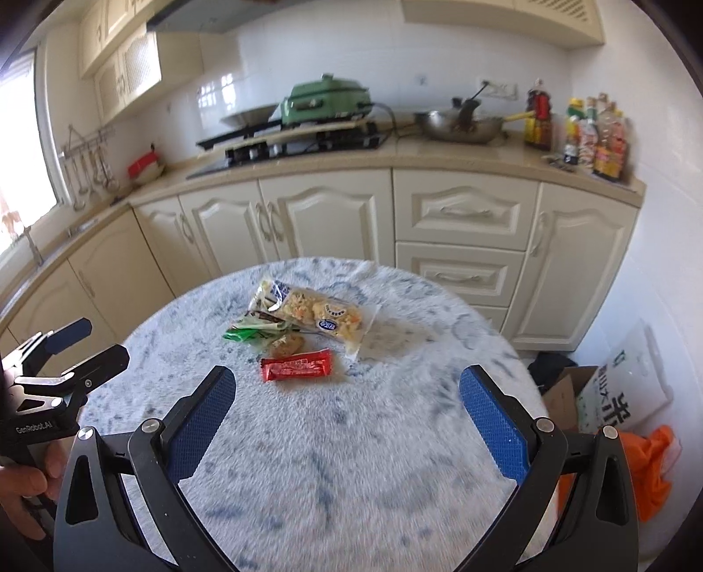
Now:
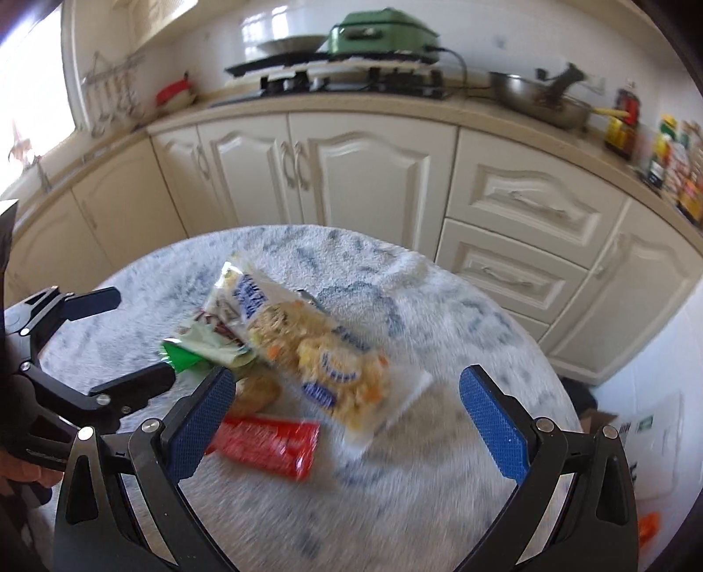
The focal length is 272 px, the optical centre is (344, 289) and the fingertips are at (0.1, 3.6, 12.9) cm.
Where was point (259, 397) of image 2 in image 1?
[295, 343]
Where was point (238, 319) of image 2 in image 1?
[275, 304]
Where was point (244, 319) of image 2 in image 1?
[280, 302]
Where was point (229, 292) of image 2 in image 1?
[266, 292]
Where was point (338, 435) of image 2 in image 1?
[342, 352]
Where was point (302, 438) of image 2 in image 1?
[322, 358]
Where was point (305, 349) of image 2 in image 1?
[316, 307]
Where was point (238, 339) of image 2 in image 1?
[276, 318]
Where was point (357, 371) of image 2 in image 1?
[344, 309]
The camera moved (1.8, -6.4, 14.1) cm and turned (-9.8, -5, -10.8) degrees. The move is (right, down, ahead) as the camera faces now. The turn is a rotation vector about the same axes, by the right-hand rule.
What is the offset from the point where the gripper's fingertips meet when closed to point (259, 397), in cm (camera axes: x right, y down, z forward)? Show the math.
Match in image 1: (295, 343)
Lens distortion: too large to triangulate
Depth ~ 14.7 cm
Right of the camera ~ -5.0 cm
Down from the camera ~ 6.5 cm
From the fingertips = (right, down, depth) - fingertips = (-5.0, 6.5, 14.7) - (0.1, 3.6, 12.9) = (-5.1, 2.9, 1.8) cm
If I closed now, would that point be between the fingertips? no
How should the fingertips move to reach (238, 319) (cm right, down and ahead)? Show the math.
Match in image 1: (275, 304)
Lens distortion: small
Without the rotation = (275, 304) rotated by (9.8, 5, 10.8) degrees = (302, 247)
Disparity in y = 247 - 319 = -72 px
Pixels from centre = 247 - 289 = -42 px
Depth = (focal length * move down - pixels from centre * move ahead) / disparity = (272 * (-6.4) - (-42) * 14.1) / (-72) = (-1740.8 - (-592.2)) / (-72) = -1148.6 / (-72) = 16.0 cm
Right of the camera ~ -6.6 cm
Down from the camera ~ 1.9 cm
From the fingertips = (right, down, depth) - fingertips = (-6.6, 1.9, 16.0) - (0.1, 3.6, 12.9) = (-6.7, -1.7, 3.1) cm
If I closed now, would that point be between the fingertips? no
